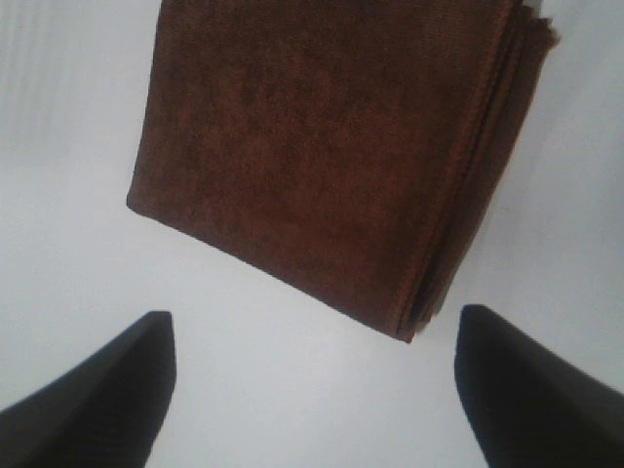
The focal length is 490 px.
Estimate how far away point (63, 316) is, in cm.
34.6
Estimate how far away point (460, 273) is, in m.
0.221
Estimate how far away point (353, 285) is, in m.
0.223
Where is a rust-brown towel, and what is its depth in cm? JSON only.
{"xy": [328, 140], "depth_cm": 22.3}
